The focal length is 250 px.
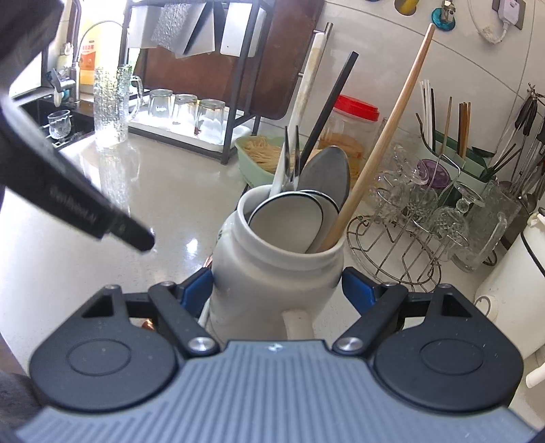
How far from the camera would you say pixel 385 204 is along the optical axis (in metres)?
0.327

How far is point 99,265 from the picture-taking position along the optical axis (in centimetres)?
20.6

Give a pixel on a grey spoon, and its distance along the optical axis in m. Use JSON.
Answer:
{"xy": [327, 174], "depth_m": 0.128}

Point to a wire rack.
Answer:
(409, 245)

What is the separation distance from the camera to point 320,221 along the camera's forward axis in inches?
4.71

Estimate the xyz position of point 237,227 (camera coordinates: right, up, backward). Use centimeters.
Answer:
(-1.7, -0.9, -11.1)

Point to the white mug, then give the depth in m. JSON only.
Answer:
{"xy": [273, 283], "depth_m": 0.105}

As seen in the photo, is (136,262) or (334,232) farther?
(136,262)

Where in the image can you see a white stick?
(307, 92)

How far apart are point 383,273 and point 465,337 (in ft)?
0.893

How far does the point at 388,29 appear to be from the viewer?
356mm

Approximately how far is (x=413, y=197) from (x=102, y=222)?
0.351m

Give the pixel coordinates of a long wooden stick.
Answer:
[379,145]

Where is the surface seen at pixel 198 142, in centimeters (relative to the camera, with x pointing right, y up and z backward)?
(-14.2, 12.2, -43.8)

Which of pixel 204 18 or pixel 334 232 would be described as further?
pixel 204 18

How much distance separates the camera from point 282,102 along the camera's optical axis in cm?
43.2

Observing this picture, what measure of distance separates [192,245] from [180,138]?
263mm

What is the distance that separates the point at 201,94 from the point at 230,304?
1.523ft

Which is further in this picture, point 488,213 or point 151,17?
point 151,17

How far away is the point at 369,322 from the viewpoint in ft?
0.205

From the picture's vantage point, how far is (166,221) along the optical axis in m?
0.286

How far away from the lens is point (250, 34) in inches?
12.12

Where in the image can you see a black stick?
[333, 97]
